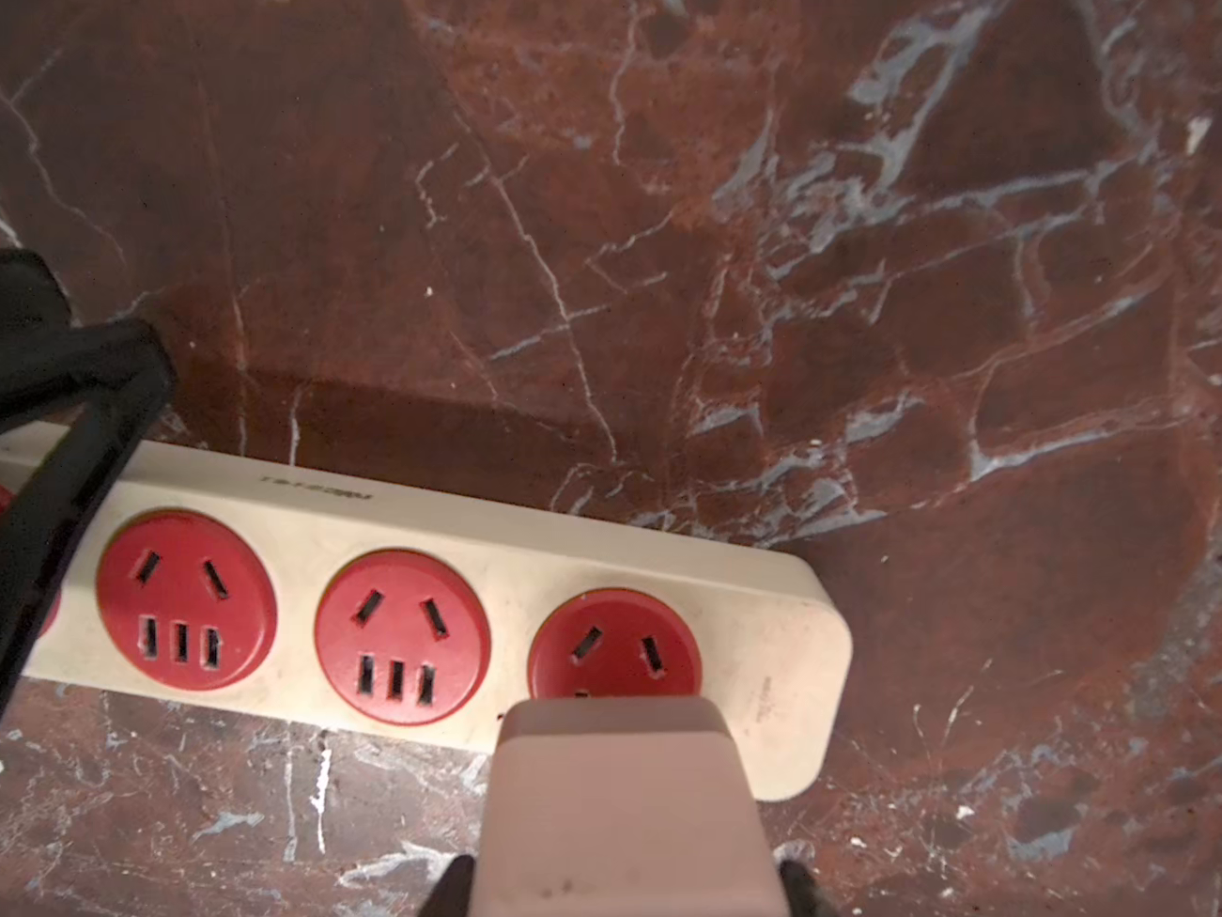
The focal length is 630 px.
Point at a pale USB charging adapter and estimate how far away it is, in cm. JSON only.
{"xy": [626, 904], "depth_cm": 7.8}
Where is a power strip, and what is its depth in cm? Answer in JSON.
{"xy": [750, 602], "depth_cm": 13.0}
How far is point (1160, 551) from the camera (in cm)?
15.5
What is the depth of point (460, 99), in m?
0.134
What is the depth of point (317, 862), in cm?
18.2
